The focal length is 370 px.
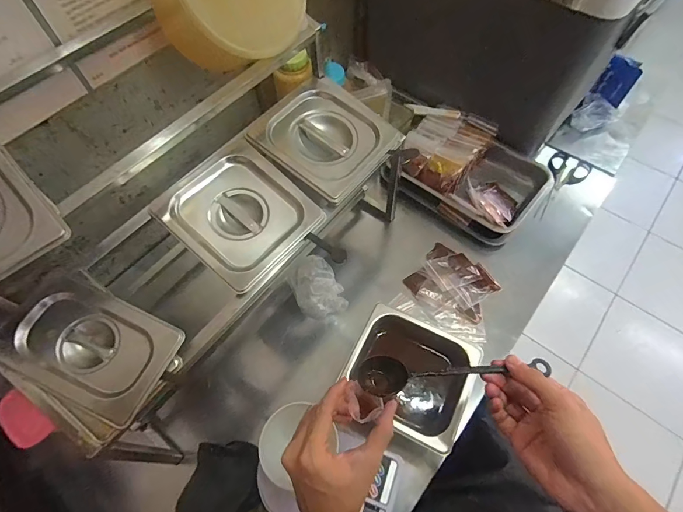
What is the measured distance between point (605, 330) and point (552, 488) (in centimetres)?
153.2

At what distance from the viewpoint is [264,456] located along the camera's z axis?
50.5cm

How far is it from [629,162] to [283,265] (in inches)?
87.30

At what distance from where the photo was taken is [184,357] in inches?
17.20

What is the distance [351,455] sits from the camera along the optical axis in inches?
14.21

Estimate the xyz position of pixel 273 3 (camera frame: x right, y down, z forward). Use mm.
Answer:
(-86, -318, 471)

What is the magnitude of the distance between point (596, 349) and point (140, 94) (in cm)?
180.4

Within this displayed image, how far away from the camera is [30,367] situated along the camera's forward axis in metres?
0.40

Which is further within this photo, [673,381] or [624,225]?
[624,225]

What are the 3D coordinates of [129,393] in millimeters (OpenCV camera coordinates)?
(-224, 146, 398)

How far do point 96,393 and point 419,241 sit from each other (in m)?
0.71

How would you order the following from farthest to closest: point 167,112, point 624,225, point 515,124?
point 624,225, point 515,124, point 167,112

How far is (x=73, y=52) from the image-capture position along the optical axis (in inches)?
18.91

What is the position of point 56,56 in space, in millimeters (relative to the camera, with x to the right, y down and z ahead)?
(-354, -249, 467)

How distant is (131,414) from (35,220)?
0.22 meters

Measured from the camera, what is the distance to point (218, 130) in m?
0.73

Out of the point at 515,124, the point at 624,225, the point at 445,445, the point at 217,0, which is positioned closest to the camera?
the point at 217,0

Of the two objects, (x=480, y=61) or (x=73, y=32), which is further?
(x=480, y=61)

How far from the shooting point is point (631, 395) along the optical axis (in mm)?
1486

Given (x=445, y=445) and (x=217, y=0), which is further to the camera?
(x=445, y=445)

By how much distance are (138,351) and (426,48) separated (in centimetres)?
80.5

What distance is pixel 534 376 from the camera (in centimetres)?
36.2

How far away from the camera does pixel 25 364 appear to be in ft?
1.30
